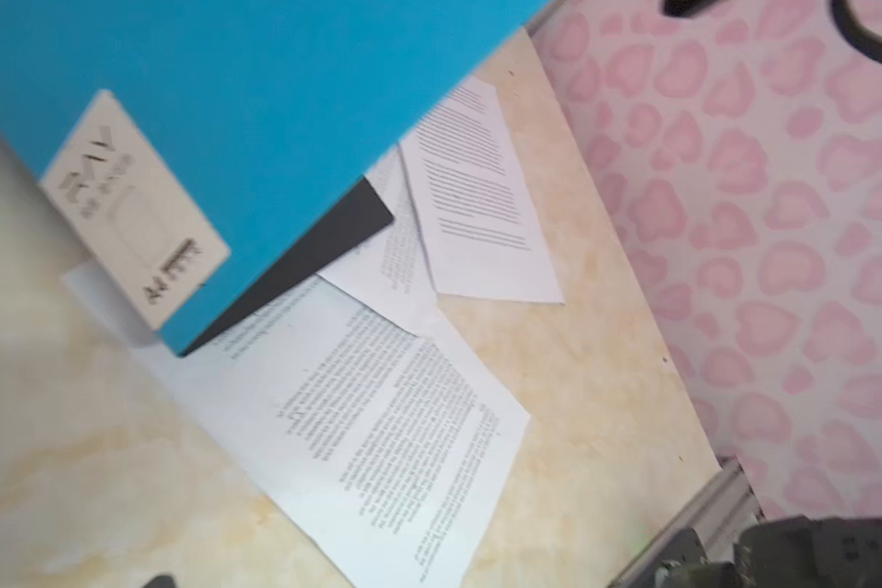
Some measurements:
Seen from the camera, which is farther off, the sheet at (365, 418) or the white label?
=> the sheet
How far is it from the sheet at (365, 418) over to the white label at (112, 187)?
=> 0.198 m
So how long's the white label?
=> 0.080 m
